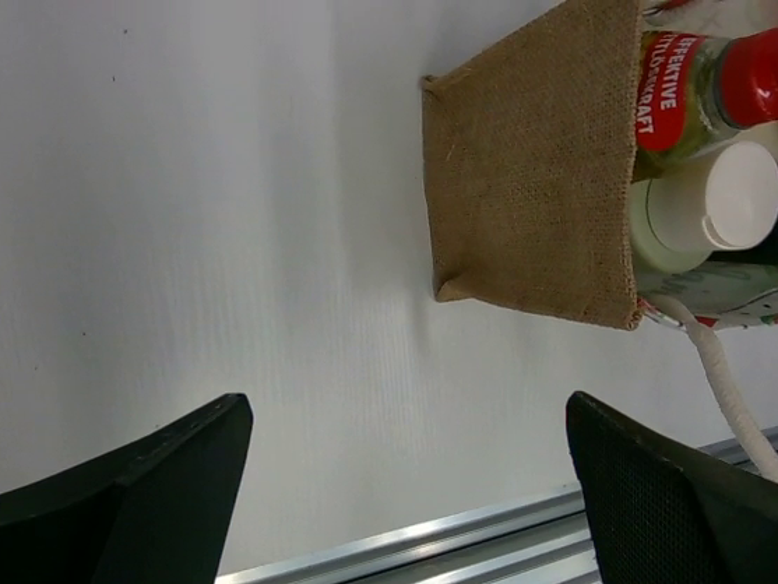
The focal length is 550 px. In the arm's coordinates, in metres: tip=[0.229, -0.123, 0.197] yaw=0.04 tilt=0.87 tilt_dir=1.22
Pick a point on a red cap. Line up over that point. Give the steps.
Red cap: pixel (775, 77)
Spot straight below the gripper: (275, 345)
Error right in the picture ≈ 0.125 m
Error up in the picture ≈ 0.100 m
Picture right, in the arm's axes = (cos(yaw), sin(yaw)) = (cos(0.04), sin(0.04)) = (0.999, 0.040)
Picture up, in the arm's axes = (-sin(yaw), cos(yaw)) = (-0.040, 0.999)
Move = error right × picture right + error up × picture up = 0.125 × (0.999, 0.040) + 0.100 × (-0.040, 0.999) = (0.121, 0.105) m
Target = tip + move = (0.229, -0.123) + (0.121, 0.105) = (0.350, -0.018) m
Length of the move = √(0.121² + 0.105²) = 0.160 m
Lined up to begin with (within 0.02 m)? 0.160 ≥ 0.02, so no
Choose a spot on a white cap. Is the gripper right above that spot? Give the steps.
White cap: pixel (717, 203)
Spot straight below the gripper: (275, 345)
Error right in the picture ≈ 0.162 m
Error up in the picture ≈ 0.069 m
Picture right, in the arm's axes = (cos(yaw), sin(yaw)) = (cos(0.04), sin(0.04)) = (0.999, 0.040)
Picture up, in the arm's axes = (-sin(yaw), cos(yaw)) = (-0.040, 0.999)
Move = error right × picture right + error up × picture up = 0.162 × (0.999, 0.040) + 0.069 × (-0.040, 0.999) = (0.159, 0.075) m
Target = tip + move = (0.229, -0.123) + (0.159, 0.075) = (0.388, -0.048) m
Length of the move = √(0.159² + 0.075²) = 0.176 m
Lined up (within 0.02 m)? 0.176 ≥ 0.02, so no
